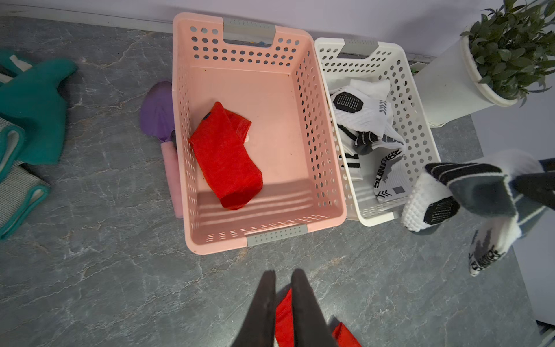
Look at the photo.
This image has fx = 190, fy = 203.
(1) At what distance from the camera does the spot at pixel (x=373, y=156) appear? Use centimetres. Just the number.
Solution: 41.4
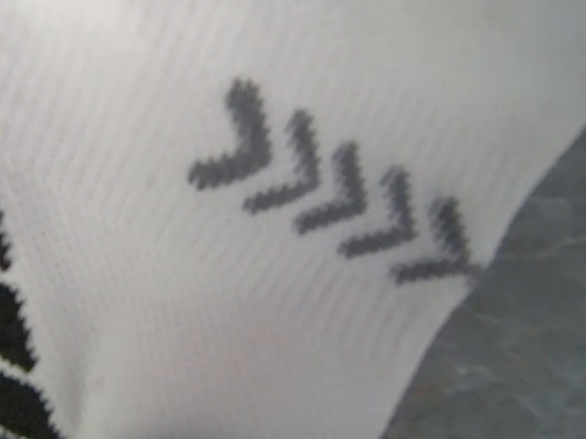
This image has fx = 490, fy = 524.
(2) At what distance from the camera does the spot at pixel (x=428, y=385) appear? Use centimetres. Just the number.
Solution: 9.9
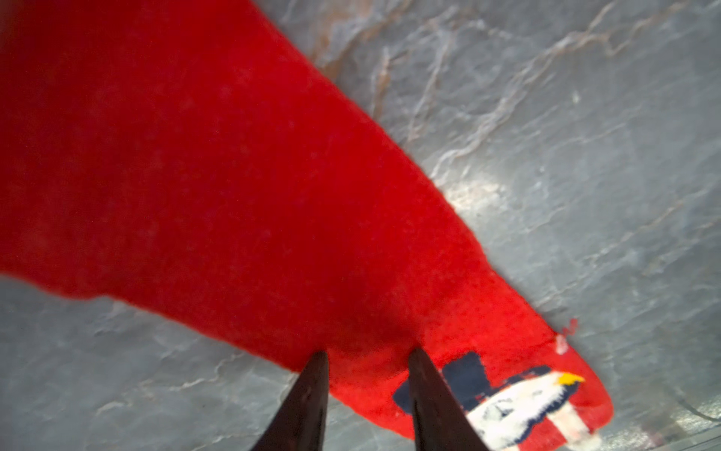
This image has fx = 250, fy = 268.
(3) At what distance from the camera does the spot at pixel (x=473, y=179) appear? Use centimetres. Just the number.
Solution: 7.1
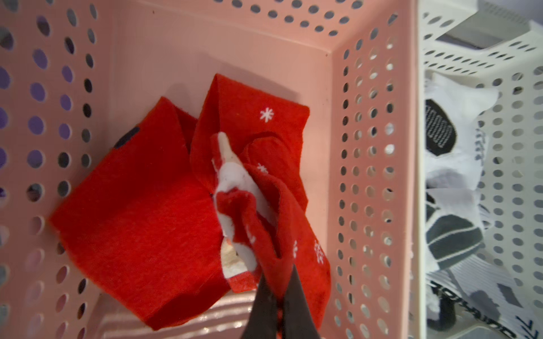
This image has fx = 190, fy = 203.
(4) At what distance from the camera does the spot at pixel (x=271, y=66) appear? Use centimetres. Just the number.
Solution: 17.9
